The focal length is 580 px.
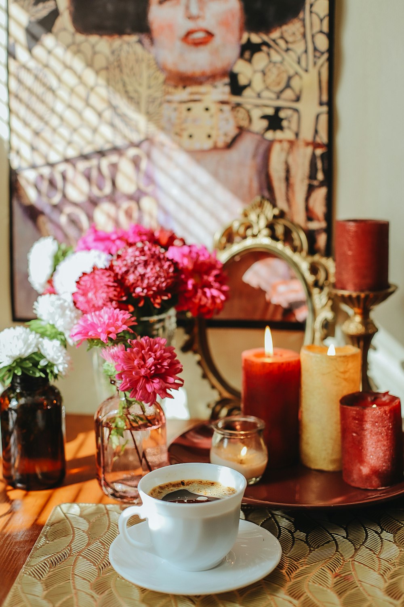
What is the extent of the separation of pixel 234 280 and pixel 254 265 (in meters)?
0.04

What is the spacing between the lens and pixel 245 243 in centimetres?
99

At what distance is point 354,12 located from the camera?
0.94 meters

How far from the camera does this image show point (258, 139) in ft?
3.18

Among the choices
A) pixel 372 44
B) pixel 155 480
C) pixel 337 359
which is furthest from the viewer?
pixel 372 44

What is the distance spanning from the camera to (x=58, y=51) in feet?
3.36

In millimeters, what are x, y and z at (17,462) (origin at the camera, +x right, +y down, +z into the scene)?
(-243, 209, 769)

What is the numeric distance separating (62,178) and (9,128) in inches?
5.4

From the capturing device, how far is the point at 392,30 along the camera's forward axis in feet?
3.04

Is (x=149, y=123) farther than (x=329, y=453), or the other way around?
(x=149, y=123)

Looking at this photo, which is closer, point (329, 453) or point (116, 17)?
point (329, 453)

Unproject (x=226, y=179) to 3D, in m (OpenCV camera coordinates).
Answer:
(0.04, -0.21, 0.99)

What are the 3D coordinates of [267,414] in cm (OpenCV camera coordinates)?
(9, 14, 76)

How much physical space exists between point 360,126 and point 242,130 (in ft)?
0.64

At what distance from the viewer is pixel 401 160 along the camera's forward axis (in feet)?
3.12

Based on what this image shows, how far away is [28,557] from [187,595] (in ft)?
0.58

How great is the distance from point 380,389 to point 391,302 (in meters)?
0.15

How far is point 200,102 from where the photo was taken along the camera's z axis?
979 millimetres

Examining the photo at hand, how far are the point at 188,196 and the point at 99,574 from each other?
0.63 meters

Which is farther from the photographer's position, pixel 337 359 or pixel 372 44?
pixel 372 44

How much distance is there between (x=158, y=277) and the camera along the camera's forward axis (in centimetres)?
74

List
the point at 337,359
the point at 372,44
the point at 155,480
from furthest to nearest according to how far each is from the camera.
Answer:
the point at 372,44 > the point at 337,359 > the point at 155,480

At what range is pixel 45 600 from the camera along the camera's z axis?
0.53 m
